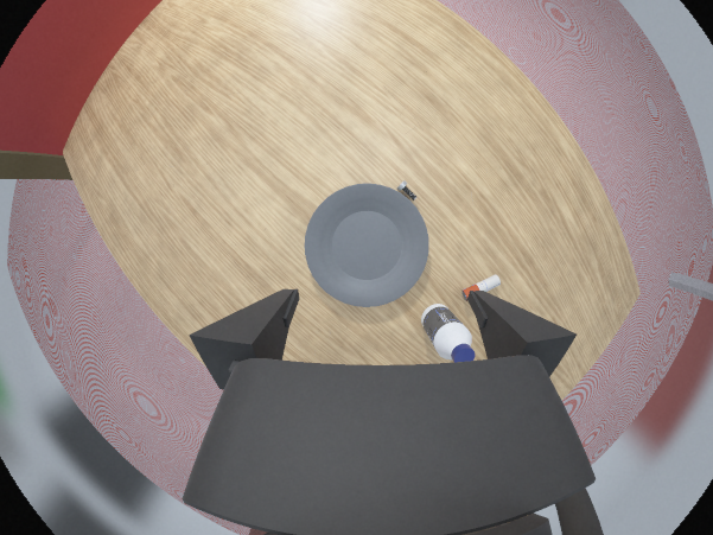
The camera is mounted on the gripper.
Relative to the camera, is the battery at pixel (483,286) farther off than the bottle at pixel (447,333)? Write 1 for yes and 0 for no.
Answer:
1
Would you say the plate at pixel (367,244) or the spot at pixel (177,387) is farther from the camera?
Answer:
the spot at pixel (177,387)
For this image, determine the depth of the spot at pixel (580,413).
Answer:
147.3 cm
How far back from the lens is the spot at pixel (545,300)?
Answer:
42.6 cm
